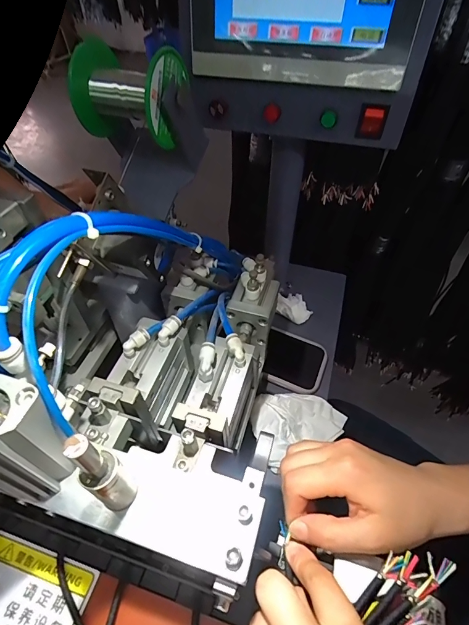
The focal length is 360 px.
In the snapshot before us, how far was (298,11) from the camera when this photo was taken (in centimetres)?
36.4

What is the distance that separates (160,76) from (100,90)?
57mm

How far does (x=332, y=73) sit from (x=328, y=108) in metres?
0.033

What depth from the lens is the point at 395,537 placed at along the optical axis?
22.4cm

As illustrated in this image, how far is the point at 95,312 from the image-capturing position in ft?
1.257

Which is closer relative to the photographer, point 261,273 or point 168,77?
point 168,77

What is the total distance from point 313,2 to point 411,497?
1.421 feet

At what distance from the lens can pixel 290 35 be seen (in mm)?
322

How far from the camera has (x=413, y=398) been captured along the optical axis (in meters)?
0.928

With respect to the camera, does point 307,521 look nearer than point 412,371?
Yes

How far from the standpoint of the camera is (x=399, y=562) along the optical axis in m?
0.203

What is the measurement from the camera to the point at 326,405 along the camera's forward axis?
44.9 cm

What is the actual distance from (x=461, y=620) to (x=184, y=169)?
0.465 metres

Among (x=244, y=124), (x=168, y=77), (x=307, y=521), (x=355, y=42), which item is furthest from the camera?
(x=244, y=124)

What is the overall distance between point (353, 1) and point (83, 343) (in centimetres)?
38.4

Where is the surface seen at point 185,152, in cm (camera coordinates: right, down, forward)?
(-4.5, -14.7, 32.7)

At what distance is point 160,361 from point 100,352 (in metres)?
0.106

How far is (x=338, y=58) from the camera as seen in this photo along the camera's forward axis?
1.064ft

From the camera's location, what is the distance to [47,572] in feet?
0.794

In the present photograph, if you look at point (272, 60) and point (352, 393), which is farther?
point (352, 393)

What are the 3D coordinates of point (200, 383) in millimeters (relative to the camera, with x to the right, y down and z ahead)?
(-29, 59, 297)

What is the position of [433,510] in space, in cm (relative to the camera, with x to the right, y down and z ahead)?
(13.3, 13.2, 23.9)

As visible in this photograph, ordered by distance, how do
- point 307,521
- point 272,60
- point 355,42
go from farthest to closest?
point 272,60 → point 355,42 → point 307,521
